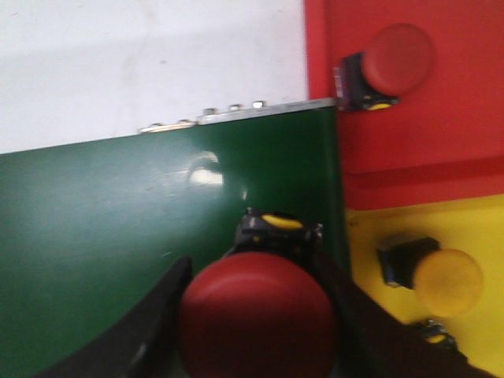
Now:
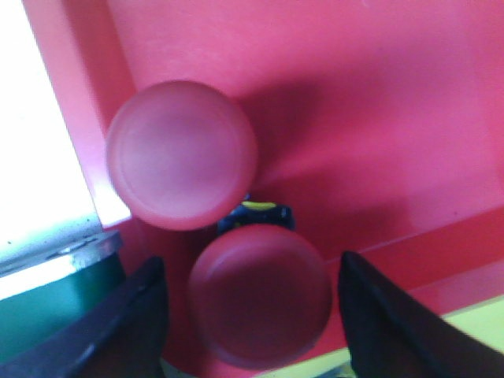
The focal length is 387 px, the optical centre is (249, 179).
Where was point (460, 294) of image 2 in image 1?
[492, 185]
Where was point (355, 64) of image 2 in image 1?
[448, 50]
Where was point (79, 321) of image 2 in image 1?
on the gripper
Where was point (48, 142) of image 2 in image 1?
[257, 61]
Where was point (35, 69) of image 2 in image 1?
[260, 17]
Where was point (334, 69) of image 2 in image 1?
[434, 50]
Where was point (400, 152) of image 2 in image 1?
[465, 108]
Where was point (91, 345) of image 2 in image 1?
on the gripper
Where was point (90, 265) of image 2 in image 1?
[325, 106]
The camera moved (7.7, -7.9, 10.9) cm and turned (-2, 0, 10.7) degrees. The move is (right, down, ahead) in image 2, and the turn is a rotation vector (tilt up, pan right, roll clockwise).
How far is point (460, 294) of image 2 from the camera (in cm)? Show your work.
Same point in image 1: (492, 185)
Lens distortion: small
With the camera's turn undone = (492, 185) rotated by (2, 0, -10.7) degrees = (488, 126)
Parallax in y = 126 - 294 = -168 px
Pixels from centre = 126 - 179 = -53 px
Depth = (focal length · move down - pixels from centre · move ahead) / parallax = (387 · (-7.9) - (-53) · 10.9) / (-168) = (-3057.3 - (-577.7)) / (-168) = -2479.6 / (-168) = 14.8 cm
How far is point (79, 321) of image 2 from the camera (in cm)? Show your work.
Same point in image 1: it moves with the camera, so can't triangulate
Depth ≈ 8.0 cm
